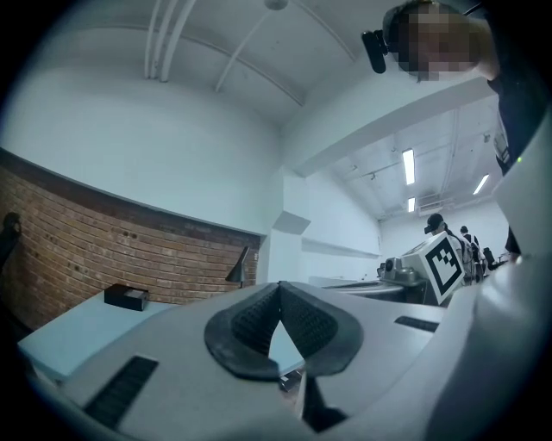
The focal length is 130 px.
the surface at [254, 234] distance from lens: 1.3 m.
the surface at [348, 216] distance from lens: 2.5 m.
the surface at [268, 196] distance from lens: 1.3 m.
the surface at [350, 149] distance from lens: 1.0 m.
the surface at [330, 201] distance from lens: 2.2 m.
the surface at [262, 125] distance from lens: 1.5 m.
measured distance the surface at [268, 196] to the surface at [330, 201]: 1.3 m.
